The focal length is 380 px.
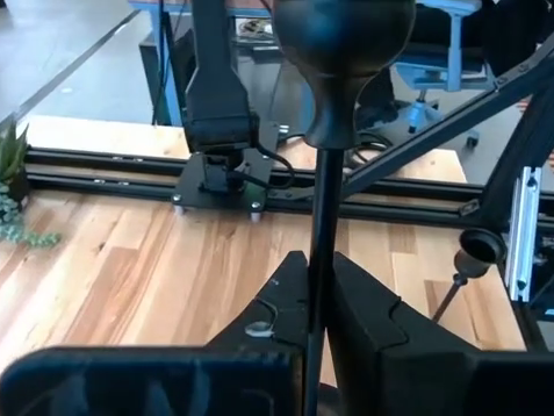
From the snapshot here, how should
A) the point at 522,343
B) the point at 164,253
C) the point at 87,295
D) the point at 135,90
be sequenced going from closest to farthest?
the point at 522,343
the point at 87,295
the point at 164,253
the point at 135,90

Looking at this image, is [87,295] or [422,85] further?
[422,85]

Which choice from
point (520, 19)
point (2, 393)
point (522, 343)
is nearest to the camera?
point (2, 393)

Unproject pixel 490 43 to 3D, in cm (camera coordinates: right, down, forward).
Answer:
(92.1, -70.8, 160.5)

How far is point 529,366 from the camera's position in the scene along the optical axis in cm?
3.5

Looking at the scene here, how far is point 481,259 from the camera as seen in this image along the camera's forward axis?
264 mm

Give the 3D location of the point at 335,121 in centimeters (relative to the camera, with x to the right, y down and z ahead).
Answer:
(1.3, -1.9, 8.5)

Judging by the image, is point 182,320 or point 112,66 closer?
point 182,320

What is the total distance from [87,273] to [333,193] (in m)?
0.44

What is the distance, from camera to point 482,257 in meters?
0.27

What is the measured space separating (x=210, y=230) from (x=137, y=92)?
2333 millimetres

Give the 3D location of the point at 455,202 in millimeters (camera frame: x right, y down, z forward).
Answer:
(255, -7, 533)

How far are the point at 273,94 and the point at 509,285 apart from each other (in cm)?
193.3

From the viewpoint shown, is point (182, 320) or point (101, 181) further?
point (101, 181)

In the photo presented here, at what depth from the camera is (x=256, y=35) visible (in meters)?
2.52

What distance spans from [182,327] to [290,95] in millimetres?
1954

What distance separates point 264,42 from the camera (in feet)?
7.98

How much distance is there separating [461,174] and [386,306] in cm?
58.2

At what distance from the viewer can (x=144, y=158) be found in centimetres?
57.7

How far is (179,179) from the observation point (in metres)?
0.54

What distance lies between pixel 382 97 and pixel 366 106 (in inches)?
3.76

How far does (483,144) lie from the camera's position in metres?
2.11

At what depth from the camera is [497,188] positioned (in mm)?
460
